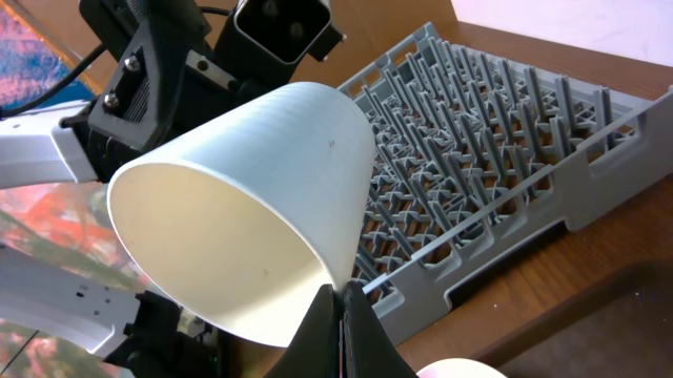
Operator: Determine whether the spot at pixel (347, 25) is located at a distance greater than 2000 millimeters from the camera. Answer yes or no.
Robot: no
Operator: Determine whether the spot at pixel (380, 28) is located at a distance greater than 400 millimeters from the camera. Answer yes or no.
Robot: yes
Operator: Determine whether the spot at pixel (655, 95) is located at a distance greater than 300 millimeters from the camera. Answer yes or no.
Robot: yes
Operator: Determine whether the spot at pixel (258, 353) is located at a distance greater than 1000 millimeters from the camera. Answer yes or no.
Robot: no
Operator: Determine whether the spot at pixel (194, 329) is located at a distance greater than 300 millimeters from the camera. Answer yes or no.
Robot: yes
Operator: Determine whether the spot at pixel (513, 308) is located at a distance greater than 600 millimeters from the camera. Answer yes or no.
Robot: no
